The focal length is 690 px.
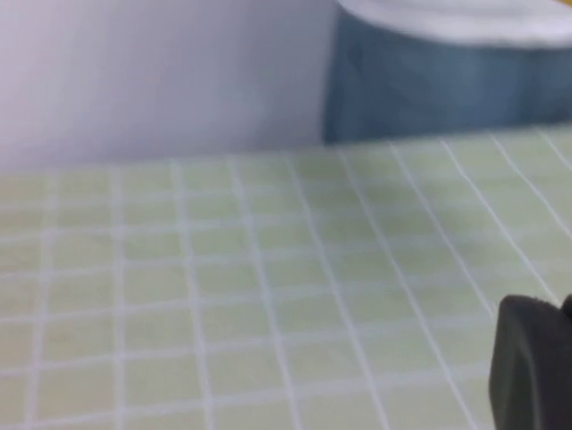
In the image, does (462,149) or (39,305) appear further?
(462,149)

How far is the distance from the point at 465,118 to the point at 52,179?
0.395 metres

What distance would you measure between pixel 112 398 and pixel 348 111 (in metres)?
0.416

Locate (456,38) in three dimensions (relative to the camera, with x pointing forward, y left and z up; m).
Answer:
(0.642, -0.158, 0.164)

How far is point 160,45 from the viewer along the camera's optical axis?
694 millimetres

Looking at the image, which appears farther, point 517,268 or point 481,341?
point 517,268

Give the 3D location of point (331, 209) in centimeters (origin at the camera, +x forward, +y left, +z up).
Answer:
(57.3, -3.7, 0.5)

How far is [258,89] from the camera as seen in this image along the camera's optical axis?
0.745m

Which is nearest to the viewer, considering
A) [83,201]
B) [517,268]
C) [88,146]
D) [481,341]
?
[481,341]

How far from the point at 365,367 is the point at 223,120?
0.399 metres

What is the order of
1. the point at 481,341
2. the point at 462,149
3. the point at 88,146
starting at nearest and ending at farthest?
the point at 481,341, the point at 462,149, the point at 88,146

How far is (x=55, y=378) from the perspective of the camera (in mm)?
424

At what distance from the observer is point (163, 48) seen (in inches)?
27.40

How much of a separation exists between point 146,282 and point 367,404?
0.595ft

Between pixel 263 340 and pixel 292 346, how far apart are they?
0.063ft

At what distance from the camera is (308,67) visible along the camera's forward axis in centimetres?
74.3

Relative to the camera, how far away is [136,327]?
18.09 inches

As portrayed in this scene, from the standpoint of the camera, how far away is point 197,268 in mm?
509

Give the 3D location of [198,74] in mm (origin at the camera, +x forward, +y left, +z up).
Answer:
(721, 91, 146)

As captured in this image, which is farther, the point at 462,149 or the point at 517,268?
the point at 462,149

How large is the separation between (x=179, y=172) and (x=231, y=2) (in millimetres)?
190

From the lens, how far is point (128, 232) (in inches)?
21.35

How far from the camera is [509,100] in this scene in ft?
2.278
